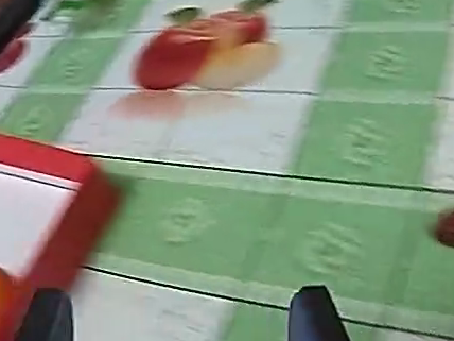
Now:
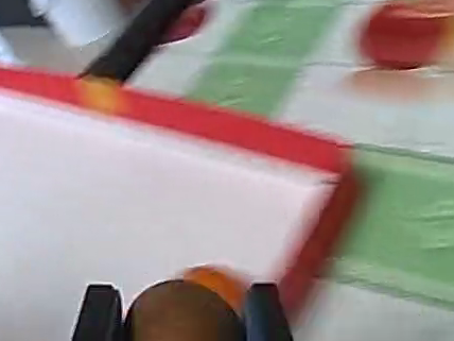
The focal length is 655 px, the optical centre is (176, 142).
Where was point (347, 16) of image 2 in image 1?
[132, 44]
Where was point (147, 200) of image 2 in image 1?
out of view
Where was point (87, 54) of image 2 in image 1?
out of view
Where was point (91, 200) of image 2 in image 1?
out of view
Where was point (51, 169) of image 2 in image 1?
out of view
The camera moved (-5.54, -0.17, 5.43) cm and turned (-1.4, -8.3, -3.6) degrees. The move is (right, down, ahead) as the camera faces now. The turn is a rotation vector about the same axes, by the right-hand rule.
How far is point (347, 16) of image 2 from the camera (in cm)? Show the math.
In image 1: (132, 44)
Lens distortion: too large to triangulate
Depth ≈ 32.7 cm
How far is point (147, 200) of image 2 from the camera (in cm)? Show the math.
In image 1: out of view, so can't triangulate
Depth ≈ 28.2 cm
